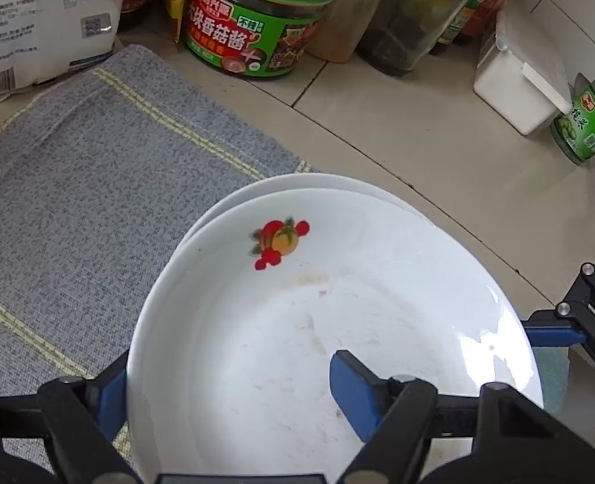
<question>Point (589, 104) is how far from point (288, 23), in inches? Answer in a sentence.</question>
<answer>The real-world distance between point (288, 23) and point (589, 104) is approximately 16.2 in.</answer>
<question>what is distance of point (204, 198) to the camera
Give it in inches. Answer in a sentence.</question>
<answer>Point (204, 198) is at a depth of 9.0 in.</answer>
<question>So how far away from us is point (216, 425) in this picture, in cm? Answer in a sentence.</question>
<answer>The camera is separated from point (216, 425) by 13.7 cm.</answer>
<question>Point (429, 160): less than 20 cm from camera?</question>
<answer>no</answer>
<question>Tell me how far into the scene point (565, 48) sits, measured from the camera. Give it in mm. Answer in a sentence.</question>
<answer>Point (565, 48) is at a depth of 627 mm.</answer>
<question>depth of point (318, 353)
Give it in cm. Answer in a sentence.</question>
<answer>The distance from the camera to point (318, 353) is 17.0 cm.</answer>
